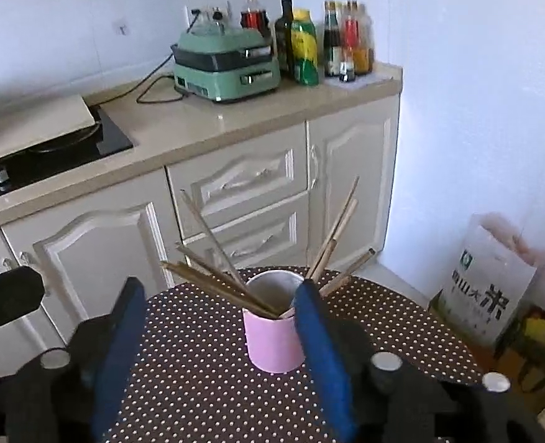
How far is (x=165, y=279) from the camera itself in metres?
0.990

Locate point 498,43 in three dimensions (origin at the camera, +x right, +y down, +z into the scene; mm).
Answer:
(622, -446, 810)

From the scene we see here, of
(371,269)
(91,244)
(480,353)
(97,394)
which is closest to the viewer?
(97,394)

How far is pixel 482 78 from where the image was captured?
2.955ft

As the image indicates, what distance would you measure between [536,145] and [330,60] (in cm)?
69.7

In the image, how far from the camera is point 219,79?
97.4 cm

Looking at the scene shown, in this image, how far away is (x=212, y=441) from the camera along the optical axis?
380 mm

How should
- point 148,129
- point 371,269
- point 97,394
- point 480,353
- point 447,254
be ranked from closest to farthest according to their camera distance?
point 97,394 < point 148,129 < point 480,353 < point 447,254 < point 371,269

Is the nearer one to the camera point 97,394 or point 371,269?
point 97,394

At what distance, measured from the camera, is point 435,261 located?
131.8 cm

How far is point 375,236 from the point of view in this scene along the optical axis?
4.895 feet

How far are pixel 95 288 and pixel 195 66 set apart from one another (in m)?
0.670

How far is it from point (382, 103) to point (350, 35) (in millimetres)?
246

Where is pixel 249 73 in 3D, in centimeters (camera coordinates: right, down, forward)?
(-5.5, -39.6, 97.9)

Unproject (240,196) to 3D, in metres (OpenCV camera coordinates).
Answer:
(-0.084, -0.064, 0.998)

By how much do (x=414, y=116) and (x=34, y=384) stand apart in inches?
50.35

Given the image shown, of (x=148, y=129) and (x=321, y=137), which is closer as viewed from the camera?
(x=148, y=129)

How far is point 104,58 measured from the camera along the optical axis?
1119mm

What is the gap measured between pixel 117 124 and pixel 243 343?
0.748 m

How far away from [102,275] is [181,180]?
0.309 metres

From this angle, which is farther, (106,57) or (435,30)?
(106,57)

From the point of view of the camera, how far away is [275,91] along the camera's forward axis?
1.104 meters

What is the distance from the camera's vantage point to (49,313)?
2.723 feet
